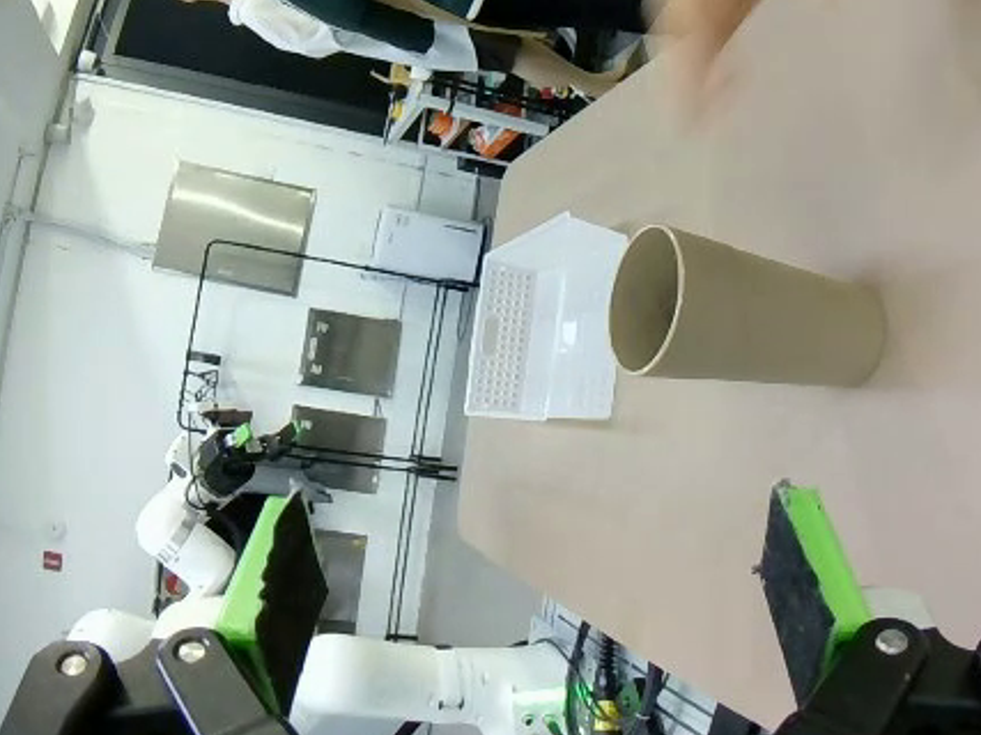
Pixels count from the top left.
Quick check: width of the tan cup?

2.8 inches.

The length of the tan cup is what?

6.7 inches.

